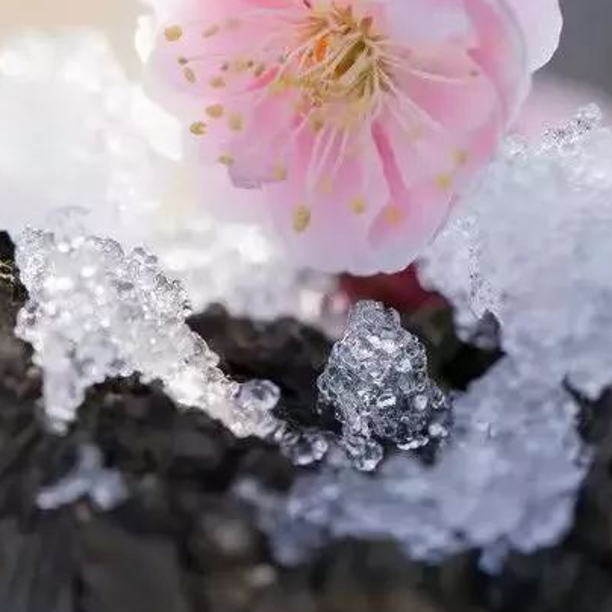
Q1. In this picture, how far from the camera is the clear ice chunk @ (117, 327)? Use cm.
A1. 11.2 cm

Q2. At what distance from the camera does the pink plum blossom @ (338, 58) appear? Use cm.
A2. 12.6 cm

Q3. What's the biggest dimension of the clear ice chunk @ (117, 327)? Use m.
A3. 0.017 m

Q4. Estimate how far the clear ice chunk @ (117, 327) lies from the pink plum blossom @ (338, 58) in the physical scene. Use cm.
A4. 2.5 cm

